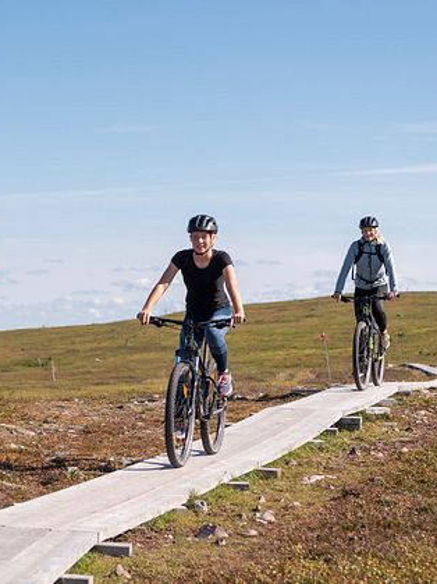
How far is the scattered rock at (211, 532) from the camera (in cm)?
1031.2
